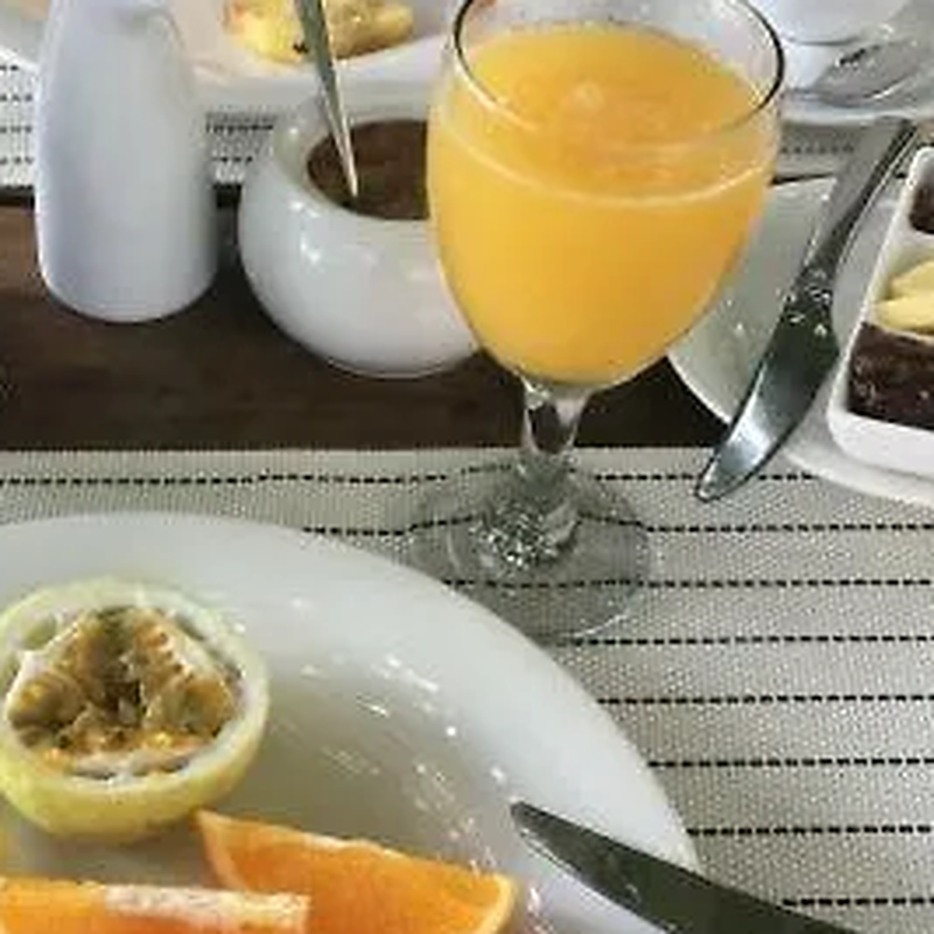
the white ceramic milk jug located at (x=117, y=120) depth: 80 cm
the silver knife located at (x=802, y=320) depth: 81 cm
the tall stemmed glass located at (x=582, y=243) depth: 71 cm
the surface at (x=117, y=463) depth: 80 cm
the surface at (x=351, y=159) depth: 82 cm
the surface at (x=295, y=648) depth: 74 cm
